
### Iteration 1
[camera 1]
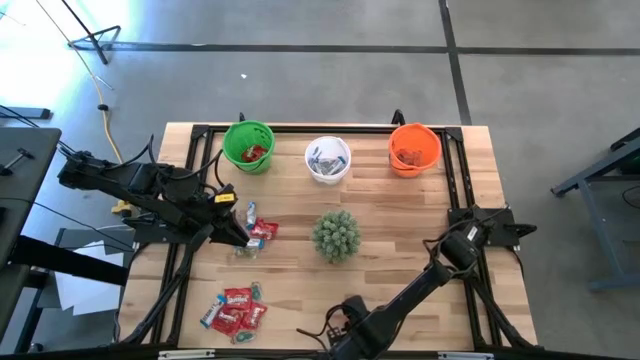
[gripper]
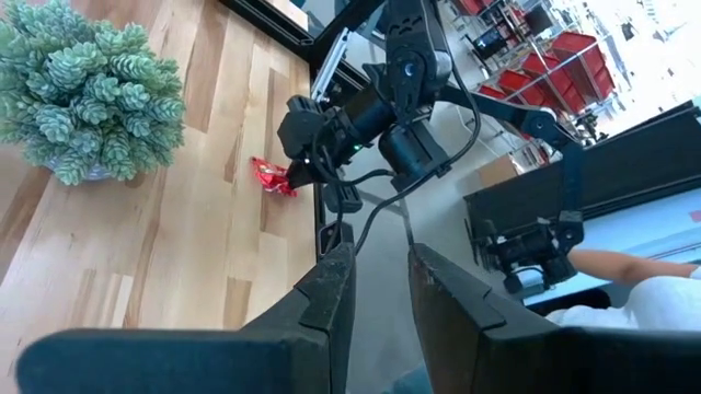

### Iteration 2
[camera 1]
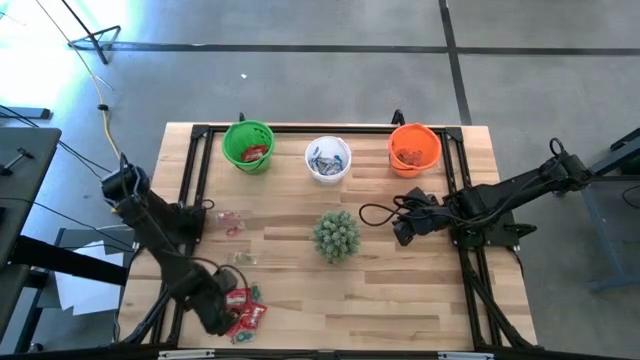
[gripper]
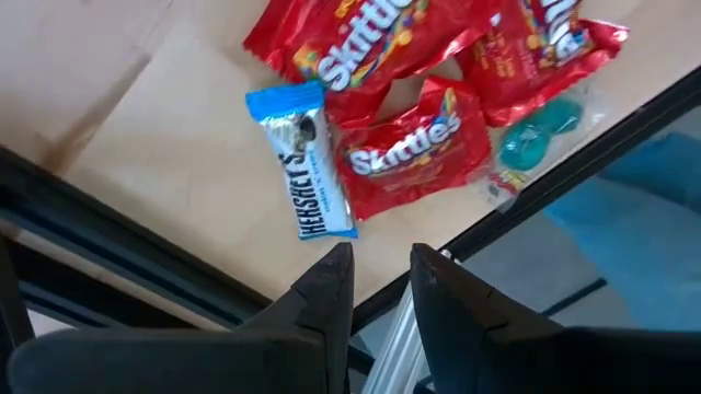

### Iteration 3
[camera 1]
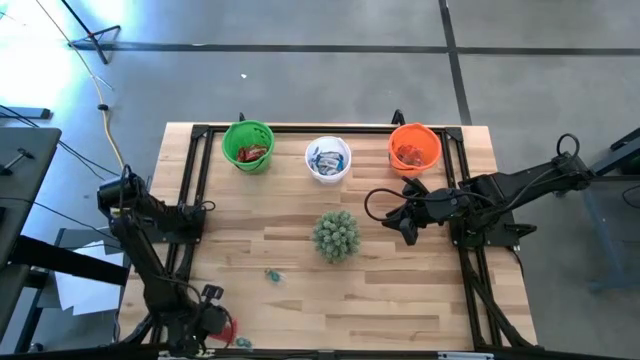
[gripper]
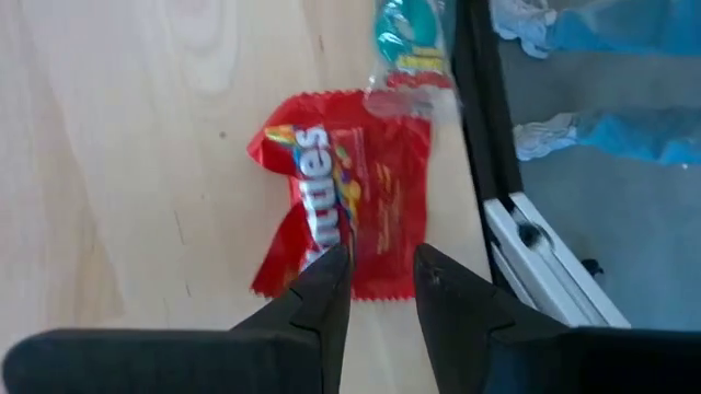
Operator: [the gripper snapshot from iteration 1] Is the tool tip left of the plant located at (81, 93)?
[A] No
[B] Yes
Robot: A
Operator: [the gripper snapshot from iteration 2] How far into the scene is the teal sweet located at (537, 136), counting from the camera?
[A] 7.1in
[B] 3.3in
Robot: A
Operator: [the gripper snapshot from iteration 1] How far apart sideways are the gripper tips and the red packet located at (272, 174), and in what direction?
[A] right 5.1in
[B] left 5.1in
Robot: B
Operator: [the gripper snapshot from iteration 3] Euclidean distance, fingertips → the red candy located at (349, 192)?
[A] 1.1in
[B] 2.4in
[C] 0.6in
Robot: A
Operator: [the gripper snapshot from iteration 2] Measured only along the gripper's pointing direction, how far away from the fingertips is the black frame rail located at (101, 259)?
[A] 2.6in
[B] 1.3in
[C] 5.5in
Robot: A
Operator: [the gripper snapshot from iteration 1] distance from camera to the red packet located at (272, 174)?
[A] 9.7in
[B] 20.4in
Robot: B
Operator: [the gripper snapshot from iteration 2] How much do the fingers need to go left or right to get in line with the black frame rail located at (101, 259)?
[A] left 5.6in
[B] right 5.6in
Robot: A
